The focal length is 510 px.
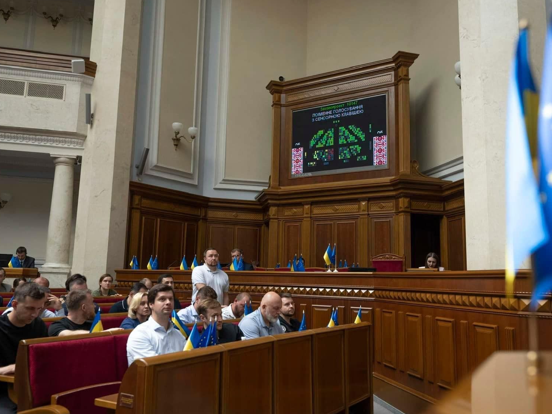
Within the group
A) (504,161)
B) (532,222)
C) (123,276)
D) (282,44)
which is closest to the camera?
(532,222)

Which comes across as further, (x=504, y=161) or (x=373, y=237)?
(x=373, y=237)

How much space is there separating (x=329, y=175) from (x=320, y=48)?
14.0 feet

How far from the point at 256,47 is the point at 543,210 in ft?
40.3

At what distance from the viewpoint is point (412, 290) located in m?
5.40

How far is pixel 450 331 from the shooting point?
4.63 m

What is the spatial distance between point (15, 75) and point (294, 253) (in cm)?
657

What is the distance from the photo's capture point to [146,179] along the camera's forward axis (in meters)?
10.5

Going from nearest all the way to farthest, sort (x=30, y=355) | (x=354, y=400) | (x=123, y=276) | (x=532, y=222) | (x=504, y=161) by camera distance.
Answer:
(x=532, y=222), (x=30, y=355), (x=354, y=400), (x=504, y=161), (x=123, y=276)

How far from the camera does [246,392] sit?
3.06 metres

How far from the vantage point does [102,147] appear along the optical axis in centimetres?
965

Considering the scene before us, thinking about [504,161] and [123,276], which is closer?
[504,161]

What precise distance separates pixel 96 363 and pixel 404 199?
760cm

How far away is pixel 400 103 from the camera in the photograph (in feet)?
33.9

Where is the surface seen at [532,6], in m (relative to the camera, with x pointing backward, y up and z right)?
(-6.24, 2.42, 3.09)

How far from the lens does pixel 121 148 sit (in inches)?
383

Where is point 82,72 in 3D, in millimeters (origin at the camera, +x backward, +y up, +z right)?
(-9458, 2499, -3605)

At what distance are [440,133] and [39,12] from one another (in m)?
11.2

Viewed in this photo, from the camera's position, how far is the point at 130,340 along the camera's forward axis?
3190 millimetres

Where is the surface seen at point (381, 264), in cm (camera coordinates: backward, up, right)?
(-646, -73, 133)

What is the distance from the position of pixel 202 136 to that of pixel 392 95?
450cm

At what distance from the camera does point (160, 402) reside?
240cm

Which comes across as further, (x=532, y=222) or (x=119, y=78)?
(x=119, y=78)
